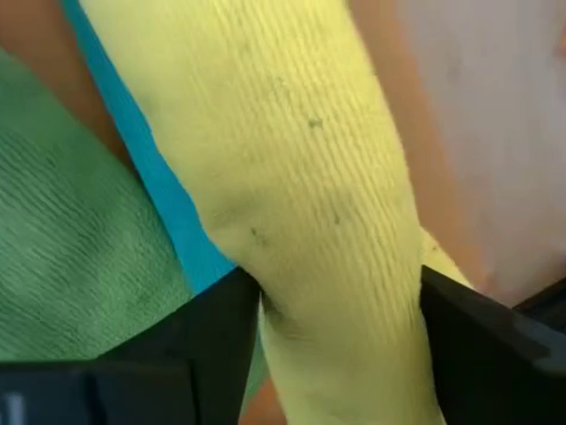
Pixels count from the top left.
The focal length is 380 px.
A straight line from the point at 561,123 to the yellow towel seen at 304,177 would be 21 centimetres long.
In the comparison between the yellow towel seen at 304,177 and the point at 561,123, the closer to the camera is the yellow towel seen at 304,177.
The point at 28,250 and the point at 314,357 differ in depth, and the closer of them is the point at 314,357.
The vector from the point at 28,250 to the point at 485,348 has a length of 14 centimetres.
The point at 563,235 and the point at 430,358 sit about 21 centimetres from each other.
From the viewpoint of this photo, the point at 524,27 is 19 centimetres away.
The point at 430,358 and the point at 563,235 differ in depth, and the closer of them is the point at 430,358.
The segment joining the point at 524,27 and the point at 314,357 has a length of 21 centimetres.
